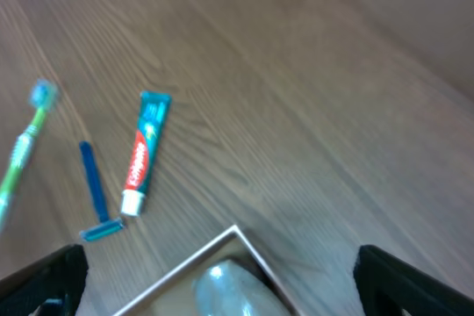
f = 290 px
### is the toothpaste tube farther than 40 centimetres from the gripper fingertips, measured straight-line? Write 1 for yes and 0 for no.
0

### Which 3D move takes the toothpaste tube located at <155, 101> to the green toothbrush located at <45, 90>, stated as camera left/right, up/down and forward/back distances?
14.4 centimetres to the left, 1.7 centimetres up, 1.7 centimetres forward

